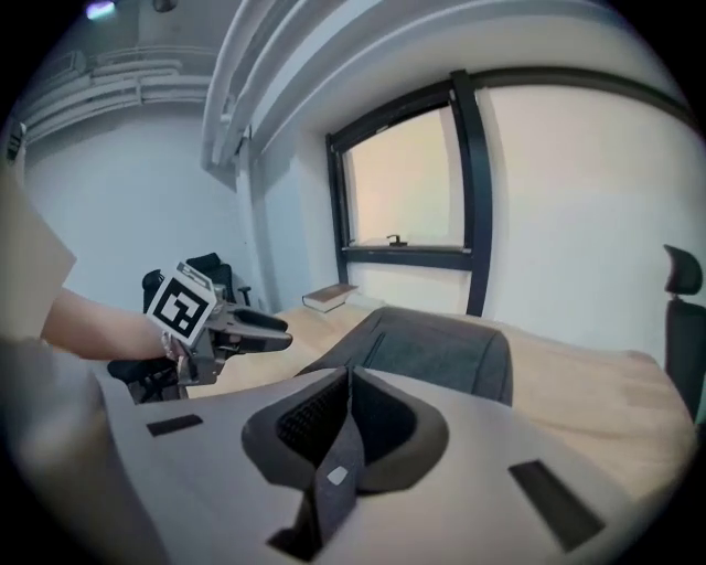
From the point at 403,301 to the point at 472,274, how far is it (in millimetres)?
453

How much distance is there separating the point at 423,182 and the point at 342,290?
690 mm

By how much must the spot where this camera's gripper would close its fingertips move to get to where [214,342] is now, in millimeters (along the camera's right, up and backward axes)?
(-163, -15, -59)

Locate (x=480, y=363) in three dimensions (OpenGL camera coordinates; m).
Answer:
(0.213, -0.128, -0.225)

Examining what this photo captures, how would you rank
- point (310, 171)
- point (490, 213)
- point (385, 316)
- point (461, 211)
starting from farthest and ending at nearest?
1. point (310, 171)
2. point (461, 211)
3. point (490, 213)
4. point (385, 316)

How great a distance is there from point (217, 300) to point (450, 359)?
1.195 feet

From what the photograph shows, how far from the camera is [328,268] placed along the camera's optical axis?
3.839 feet

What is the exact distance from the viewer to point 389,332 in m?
0.307

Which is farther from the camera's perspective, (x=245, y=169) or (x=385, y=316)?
(x=245, y=169)

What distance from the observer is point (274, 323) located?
264 mm

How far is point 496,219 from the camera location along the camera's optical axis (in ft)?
1.778

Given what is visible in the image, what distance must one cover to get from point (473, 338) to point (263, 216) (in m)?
1.740

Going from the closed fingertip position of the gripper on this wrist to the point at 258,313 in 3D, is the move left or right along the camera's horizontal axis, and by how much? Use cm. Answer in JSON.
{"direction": "left", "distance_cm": 14.9}

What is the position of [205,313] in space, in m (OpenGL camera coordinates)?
(-0.161, -0.029, -0.147)

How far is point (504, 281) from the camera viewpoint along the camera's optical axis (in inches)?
22.80

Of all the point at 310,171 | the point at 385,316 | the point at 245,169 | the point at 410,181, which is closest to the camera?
the point at 385,316

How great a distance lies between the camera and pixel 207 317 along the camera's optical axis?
16.0cm

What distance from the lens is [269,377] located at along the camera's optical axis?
33.6 centimetres

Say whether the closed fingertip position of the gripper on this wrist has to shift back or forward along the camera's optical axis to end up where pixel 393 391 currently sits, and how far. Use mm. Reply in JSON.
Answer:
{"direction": "back", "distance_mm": 33}

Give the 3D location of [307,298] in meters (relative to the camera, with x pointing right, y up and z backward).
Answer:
(-0.198, -0.049, -0.709)

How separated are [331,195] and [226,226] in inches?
46.38

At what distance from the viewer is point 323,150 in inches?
37.36

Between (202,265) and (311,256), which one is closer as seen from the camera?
(311,256)

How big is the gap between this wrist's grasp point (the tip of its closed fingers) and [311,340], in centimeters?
40.2

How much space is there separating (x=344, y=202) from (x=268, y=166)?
789 millimetres

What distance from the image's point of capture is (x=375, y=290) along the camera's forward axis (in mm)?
1136

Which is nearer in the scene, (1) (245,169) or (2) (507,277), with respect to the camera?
(2) (507,277)
